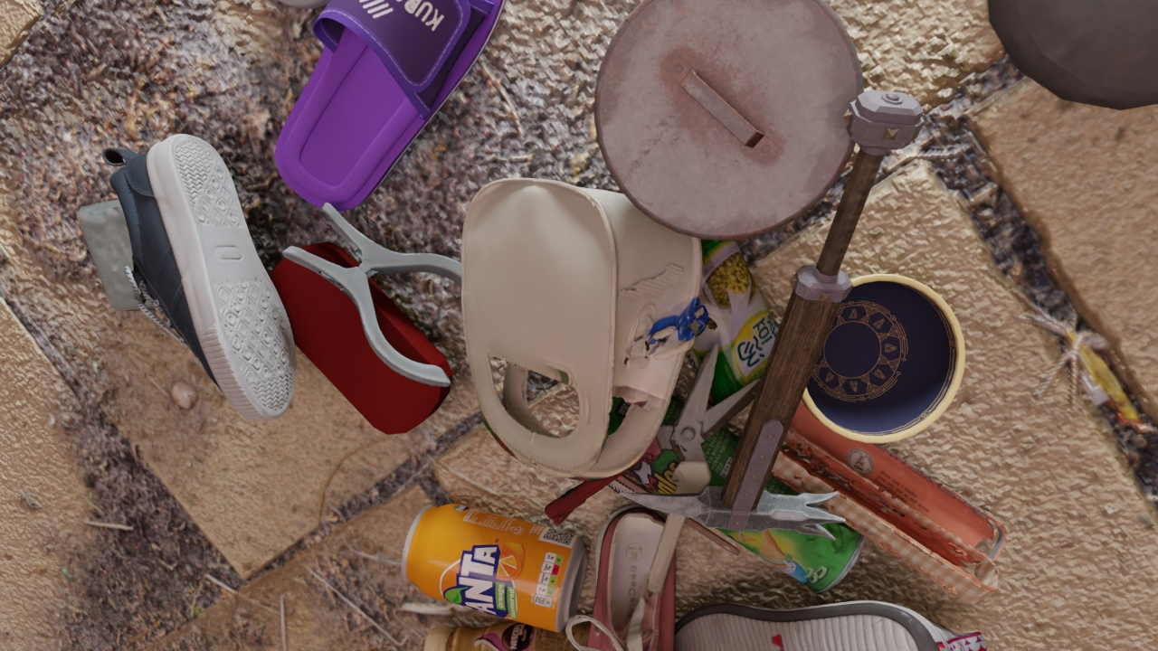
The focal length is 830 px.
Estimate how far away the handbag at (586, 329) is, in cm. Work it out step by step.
Edge pixels: (584, 188), (584, 478)
True size across the view ≈ 20.1 cm
Apparent size = 478 - 188 = 290 px
Distance from the camera = focal length · true size / apparent size = 830 · 20.1 / 290 = 57.5 cm
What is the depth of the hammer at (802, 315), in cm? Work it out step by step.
Edge pixels: (896, 91), (717, 527)
True size across the view ≈ 26.0 cm
Apparent size = √((896 - 717)² + (527 - 91)²) = 471 px
Distance from the camera = focal length · true size / apparent size = 830 · 26.0 / 471 = 45.8 cm
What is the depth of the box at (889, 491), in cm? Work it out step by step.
Edge pixels: (784, 442), (998, 575)
True size across the view ≈ 18.3 cm
Apparent size = √((998 - 784)² + (575 - 442)²) = 252 px
Distance from the camera = focal length · true size / apparent size = 830 · 18.3 / 252 = 60.3 cm
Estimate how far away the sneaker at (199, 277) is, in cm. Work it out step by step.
Edge pixels: (154, 144), (266, 419)
True size across the view ≈ 23.1 cm
Apparent size = √((266 - 154)² + (419 - 144)²) = 297 px
Distance from the camera = focal length · true size / apparent size = 830 · 23.1 / 297 = 64.6 cm
